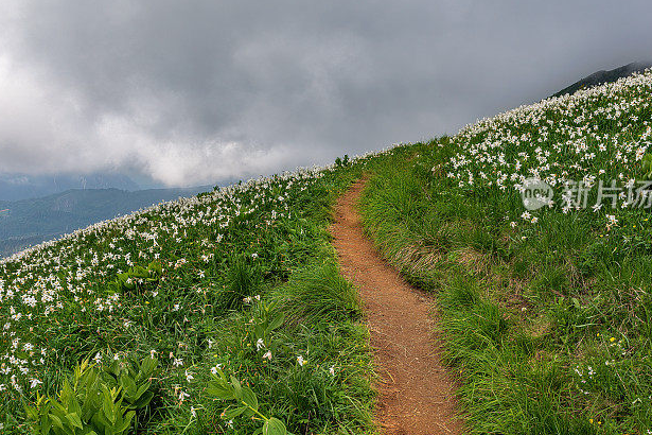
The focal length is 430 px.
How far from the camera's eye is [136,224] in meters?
14.9

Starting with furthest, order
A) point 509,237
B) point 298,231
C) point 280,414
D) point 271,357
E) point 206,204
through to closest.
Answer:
1. point 206,204
2. point 298,231
3. point 509,237
4. point 271,357
5. point 280,414

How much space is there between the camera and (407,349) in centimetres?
627

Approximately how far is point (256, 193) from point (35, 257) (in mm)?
8824

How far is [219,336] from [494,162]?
7493 millimetres

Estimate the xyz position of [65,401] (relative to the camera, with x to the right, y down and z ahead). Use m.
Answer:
(-2.75, 1.93, 4.68)

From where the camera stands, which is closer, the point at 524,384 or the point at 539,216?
the point at 524,384

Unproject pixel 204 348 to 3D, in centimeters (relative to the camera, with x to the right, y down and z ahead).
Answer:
(-190, 204, 685)

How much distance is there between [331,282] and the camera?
7031 mm

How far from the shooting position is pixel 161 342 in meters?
6.90

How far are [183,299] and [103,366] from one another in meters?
1.88

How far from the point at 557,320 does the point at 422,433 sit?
230cm

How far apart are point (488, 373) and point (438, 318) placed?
159cm

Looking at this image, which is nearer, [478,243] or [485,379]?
[485,379]

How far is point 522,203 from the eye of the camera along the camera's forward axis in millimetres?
8122

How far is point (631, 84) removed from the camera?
43.6 feet

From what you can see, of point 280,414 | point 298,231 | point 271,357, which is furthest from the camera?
point 298,231

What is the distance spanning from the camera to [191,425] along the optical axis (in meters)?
4.97

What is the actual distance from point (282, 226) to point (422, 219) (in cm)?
326

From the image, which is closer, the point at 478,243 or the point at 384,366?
the point at 384,366

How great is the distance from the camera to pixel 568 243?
670 centimetres

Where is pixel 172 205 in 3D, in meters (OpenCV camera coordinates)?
(-5.85, -0.48, 16.44)

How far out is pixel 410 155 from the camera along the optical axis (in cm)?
1706
